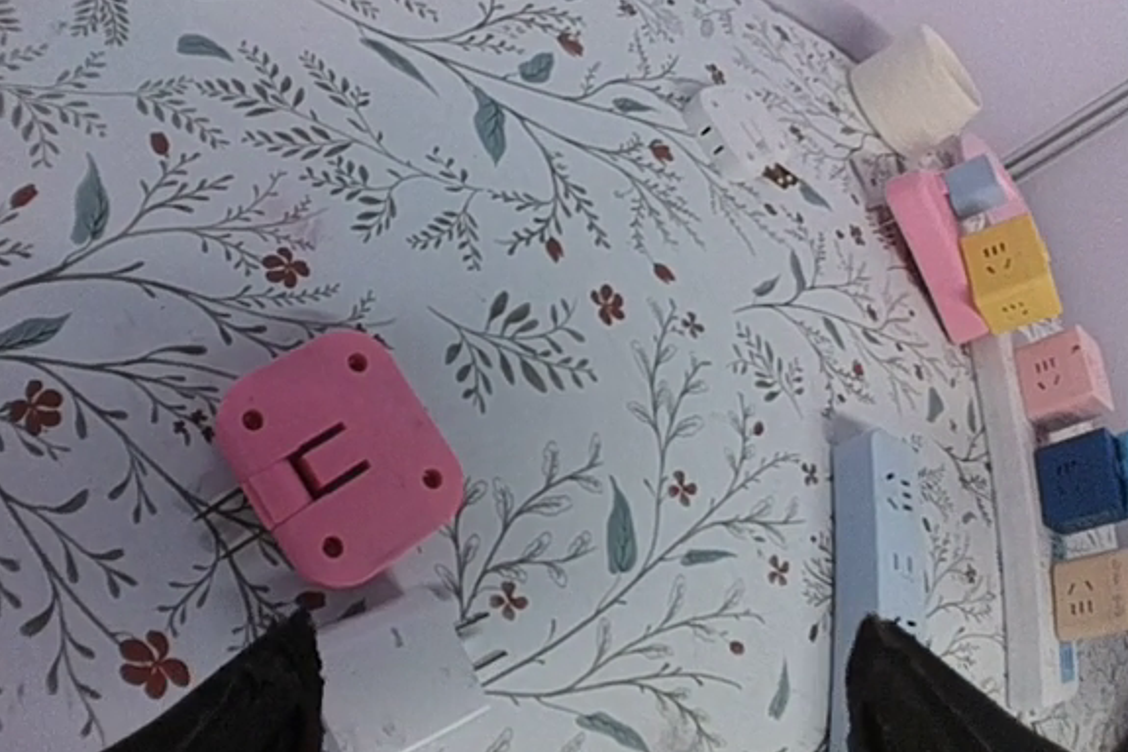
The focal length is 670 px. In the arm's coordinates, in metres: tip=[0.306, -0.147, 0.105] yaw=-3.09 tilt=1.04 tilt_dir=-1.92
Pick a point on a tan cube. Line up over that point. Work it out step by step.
Tan cube: pixel (1101, 593)
Where the gripper would land: (412, 649)
Offset right in the picture ~ 0.430 m
Offset up in the picture ~ -0.005 m, ignoring height (the point only appears above the landing spot because of the viewpoint)
Picture right, in the arm's axes = (cos(yaw), sin(yaw)) = (cos(-3.09), sin(-3.09)) = (-0.999, -0.052)
Picture up, in the arm's axes = (-sin(yaw), cos(yaw)) = (0.052, -0.999)
Move = offset right * picture right + offset up * picture up = 0.430 * (-0.999, -0.052) + (-0.005) * (0.052, -0.999) = (-0.430, -0.017) m
New position = tip + move = (0.306, -0.147) + (-0.430, -0.017) = (-0.124, -0.164) m
Length of the move = sqrt((-0.430)**2 + (-0.017)**2) = 0.430 m
Lined up before moving (within 0.02 m)? 0.430 >= 0.02, so no
